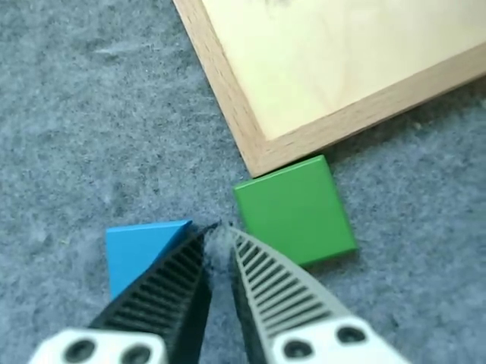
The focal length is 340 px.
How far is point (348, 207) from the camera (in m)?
0.127
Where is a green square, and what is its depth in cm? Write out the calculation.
Position in the image: (291, 208)
Opposite edges: (278, 171), (310, 262)
Span in pixels = sqrt((310 - 278)^2 + (262 - 171)^2) = 96 px
True span ≈ 3.4 cm
Depth = focal length * true span / span in pixels = 340 * 3.4 / 96 = 12.0 cm
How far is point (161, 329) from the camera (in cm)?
8.1
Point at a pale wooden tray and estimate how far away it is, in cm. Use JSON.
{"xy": [304, 73], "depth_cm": 12.8}
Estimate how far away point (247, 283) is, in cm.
9.4
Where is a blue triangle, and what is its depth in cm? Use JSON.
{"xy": [134, 246], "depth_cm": 13.0}
